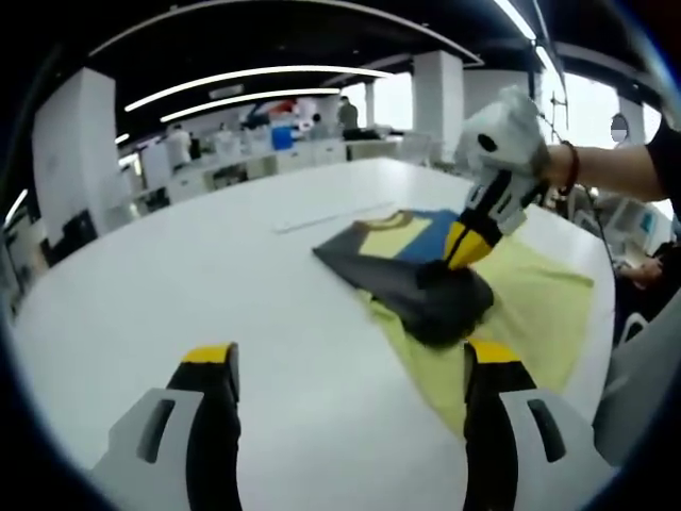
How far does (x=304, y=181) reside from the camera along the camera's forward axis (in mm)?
797

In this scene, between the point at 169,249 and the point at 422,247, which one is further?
the point at 169,249

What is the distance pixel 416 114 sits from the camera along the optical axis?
3939 millimetres

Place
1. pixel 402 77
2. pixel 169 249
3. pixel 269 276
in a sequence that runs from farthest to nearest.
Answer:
1. pixel 402 77
2. pixel 169 249
3. pixel 269 276

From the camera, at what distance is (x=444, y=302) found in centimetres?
22.4

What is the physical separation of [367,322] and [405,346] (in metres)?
0.052

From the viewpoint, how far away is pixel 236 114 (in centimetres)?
503.8

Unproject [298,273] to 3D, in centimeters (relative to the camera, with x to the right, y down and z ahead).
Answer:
(-7.3, 3.3, 32.1)

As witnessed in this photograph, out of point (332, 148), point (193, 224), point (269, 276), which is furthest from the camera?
point (332, 148)

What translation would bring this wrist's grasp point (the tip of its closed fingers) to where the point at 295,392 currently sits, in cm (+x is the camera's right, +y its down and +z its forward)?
(-4.5, 7.5, 4.3)

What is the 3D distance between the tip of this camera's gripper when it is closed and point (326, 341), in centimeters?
10.5

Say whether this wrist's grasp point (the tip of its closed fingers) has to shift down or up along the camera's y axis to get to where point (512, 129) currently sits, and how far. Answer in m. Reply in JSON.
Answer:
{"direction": "up", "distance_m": 0.162}

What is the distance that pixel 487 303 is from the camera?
0.219 metres

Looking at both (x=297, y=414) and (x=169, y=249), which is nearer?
(x=297, y=414)

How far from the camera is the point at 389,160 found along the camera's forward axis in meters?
1.127

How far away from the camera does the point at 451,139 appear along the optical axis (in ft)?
11.691

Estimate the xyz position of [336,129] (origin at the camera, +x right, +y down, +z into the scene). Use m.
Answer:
(-0.232, -2.321, 3.915)

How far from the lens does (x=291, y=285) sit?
297 millimetres

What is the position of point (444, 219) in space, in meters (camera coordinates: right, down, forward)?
(0.201, -0.064, 0.445)

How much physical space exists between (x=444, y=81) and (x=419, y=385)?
180.21 inches

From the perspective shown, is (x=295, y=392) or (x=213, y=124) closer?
(x=295, y=392)

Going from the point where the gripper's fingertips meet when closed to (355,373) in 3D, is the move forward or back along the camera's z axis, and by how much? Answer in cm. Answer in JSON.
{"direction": "forward", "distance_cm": 6.0}

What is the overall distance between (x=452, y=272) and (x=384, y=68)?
6288 mm

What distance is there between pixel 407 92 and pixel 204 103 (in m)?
5.373

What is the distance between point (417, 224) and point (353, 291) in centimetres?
22.5

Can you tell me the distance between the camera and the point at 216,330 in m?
0.226

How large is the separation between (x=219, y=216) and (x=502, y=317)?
665mm
